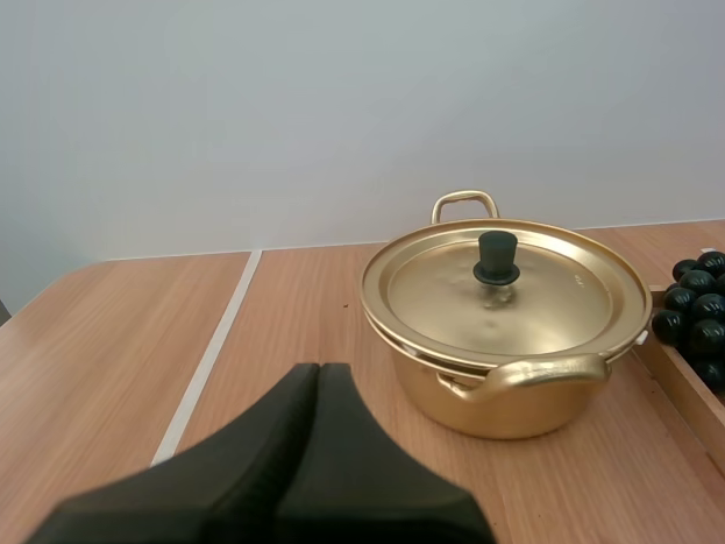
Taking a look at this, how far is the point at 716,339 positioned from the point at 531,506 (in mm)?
143

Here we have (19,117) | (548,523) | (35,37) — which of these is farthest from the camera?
(19,117)

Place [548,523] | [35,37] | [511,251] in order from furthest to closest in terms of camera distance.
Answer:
1. [35,37]
2. [511,251]
3. [548,523]

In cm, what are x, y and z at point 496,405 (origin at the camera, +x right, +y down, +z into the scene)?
(7.0, 7.0, 23.6)

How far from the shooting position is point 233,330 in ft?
1.266

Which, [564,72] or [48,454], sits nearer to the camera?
[48,454]

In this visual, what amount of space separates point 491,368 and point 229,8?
37.0 cm

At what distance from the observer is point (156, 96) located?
42.9 cm

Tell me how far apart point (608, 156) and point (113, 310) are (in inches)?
19.87

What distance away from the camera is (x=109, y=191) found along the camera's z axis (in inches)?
19.00

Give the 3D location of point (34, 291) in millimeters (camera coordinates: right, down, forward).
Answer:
(-401, 24, 554)

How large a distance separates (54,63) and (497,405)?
47.7cm

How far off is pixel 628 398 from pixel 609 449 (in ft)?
0.150

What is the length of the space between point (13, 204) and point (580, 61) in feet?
1.953

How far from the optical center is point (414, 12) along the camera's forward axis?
1.265 ft

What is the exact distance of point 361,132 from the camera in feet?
1.450

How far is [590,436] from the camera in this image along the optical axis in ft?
0.866

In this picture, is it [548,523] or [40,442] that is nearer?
[548,523]

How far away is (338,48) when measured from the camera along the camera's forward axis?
0.403 meters

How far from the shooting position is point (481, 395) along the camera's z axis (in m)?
0.218

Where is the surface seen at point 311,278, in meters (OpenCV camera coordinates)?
(-0.050, 0.007, 0.448)

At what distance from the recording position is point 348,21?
391 millimetres

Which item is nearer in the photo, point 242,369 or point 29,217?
point 242,369
